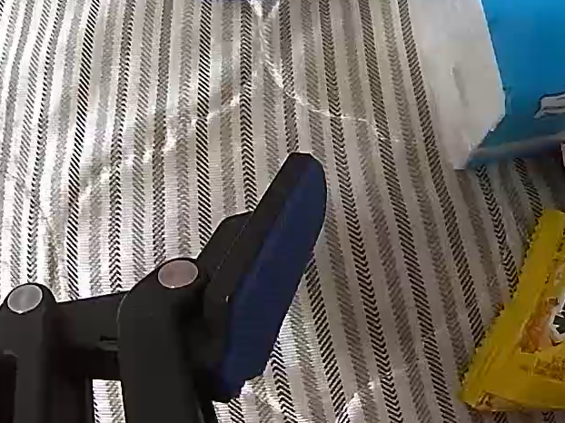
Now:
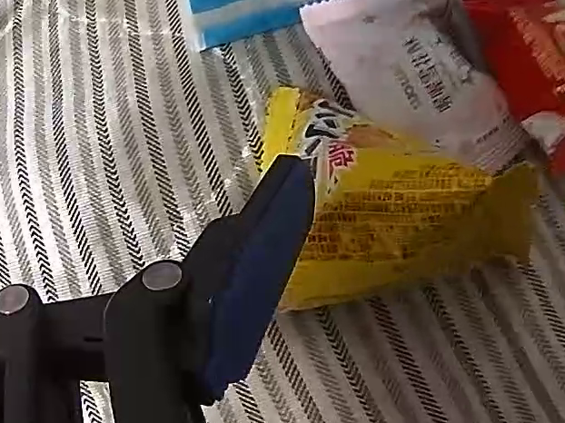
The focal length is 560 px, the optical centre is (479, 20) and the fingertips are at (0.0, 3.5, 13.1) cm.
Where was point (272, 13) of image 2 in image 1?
[539, 146]
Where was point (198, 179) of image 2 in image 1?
[454, 296]
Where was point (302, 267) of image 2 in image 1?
[555, 383]
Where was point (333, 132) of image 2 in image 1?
out of view
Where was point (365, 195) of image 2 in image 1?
out of view
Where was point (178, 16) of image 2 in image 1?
[432, 128]
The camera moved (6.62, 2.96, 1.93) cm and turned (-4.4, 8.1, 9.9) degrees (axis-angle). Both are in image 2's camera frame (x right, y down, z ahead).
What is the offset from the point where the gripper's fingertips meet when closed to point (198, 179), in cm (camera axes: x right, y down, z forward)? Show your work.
Same point in image 1: (454, 296)
Lens distortion: too large to triangulate
Estimated depth: about 14.8 cm
Right of the camera: about -8.4 cm
Down from the camera: about 4.8 cm
Offset = (right, down, depth) - fingertips = (-8.4, 4.8, 14.8) - (0.0, 3.5, 13.1) = (-8.4, 1.3, 1.7) cm
Would the fingertips close on that exact spot? no
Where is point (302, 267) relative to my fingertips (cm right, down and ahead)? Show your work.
Same point in image 1: (555, 383)
Lens distortion: too large to triangulate
Estimated depth: about 11.9 cm
Right of the camera: about -4.2 cm
Down from the camera: about 5.9 cm
Offset = (right, down, depth) - fingertips = (-4.2, 5.9, 11.9) - (0.0, 3.5, 13.1) = (-4.2, 2.4, -1.2) cm
Would the fingertips close on that exact spot? no
